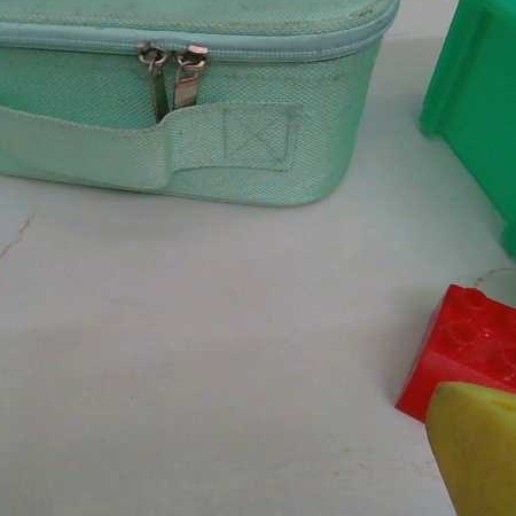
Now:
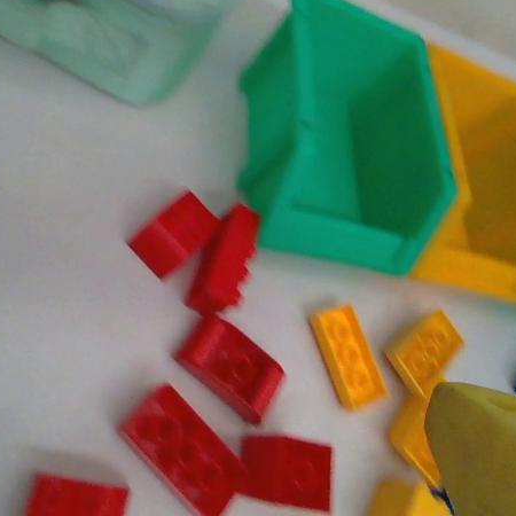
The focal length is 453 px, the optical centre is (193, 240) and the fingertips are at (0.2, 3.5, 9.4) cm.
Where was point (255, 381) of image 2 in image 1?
out of view
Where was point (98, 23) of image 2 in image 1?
[230, 115]
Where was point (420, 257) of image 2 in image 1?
out of view
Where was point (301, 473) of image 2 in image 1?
out of view
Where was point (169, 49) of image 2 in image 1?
[333, 105]
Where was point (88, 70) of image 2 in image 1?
[234, 184]
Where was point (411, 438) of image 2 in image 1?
out of view
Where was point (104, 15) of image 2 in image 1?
[235, 100]
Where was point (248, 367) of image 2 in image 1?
out of view
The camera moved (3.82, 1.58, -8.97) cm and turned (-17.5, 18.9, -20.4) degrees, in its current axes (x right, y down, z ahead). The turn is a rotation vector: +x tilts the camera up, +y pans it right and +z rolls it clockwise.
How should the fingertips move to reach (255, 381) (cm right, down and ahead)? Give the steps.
In image 1: out of view, so can't triangulate
Estimated depth ≈ 24.8 cm
Right of the camera = (x - centre x) · depth / focal length = (255 - 193) · 24.8 / 453 = 3.4 cm
Down from the camera = (y - centre y) · depth / focal length = (381 - 240) · 24.8 / 453 = 7.7 cm
From the fingertips = (right, down, depth) - fingertips = (3.4, 7.7, 24.8) - (0.2, 3.5, 9.4) = (3.2, 4.2, 15.4) cm
Between the fingers? no
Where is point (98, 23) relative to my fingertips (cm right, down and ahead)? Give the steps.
In image 1: (230, 115)
Lens distortion: small
Without the rotation = (230, 115) rotated by (17.5, -18.9, 20.4) degrees = (151, -57)
Shift in y = -57 - 23 = -80 px
Pixels from centre = -57 - 240 = -297 px
Depth = (focal length · move down - pixels from centre · move ahead) / shift = (453 · 1.58 - (-297) · (-8.97)) / (-80) = (715.74 - 2664.09) / (-80) = -1948.35 / (-80) = 24.4 cm
Right of the camera = (x - centre x) · depth / focal length = (98 - 193) · 24.4 / 453 = -5.1 cm
Down from the camera = (y - centre y) · depth / focal length = (23 - 240) · 24.4 / 453 = -11.7 cm
From the fingertips = (right, down, depth) - fingertips = (-5.1, -11.7, 24.4) - (0.2, 3.5, 9.4) = (-5.3, -15.2, 15.0) cm
Between the fingers? no
